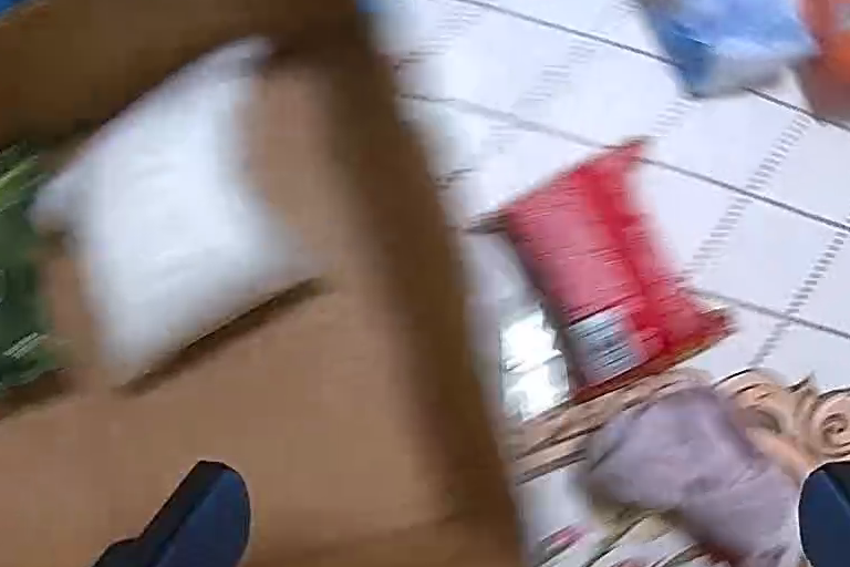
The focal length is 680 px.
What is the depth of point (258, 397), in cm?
29.0
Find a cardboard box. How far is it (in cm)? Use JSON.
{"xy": [346, 403], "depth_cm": 29.3}
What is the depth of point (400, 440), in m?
0.293
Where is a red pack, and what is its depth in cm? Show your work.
Position in the image: (629, 318)
Opposite edges: (560, 173), (659, 370)
Apparent span = √((659 - 560)² + (370 - 173)²) = 220 px
True span ≈ 9.7 cm
Distance from the camera = focal length × true span / apparent span = 680 × 9.7 / 220 = 30.0 cm
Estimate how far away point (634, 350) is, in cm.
28.6
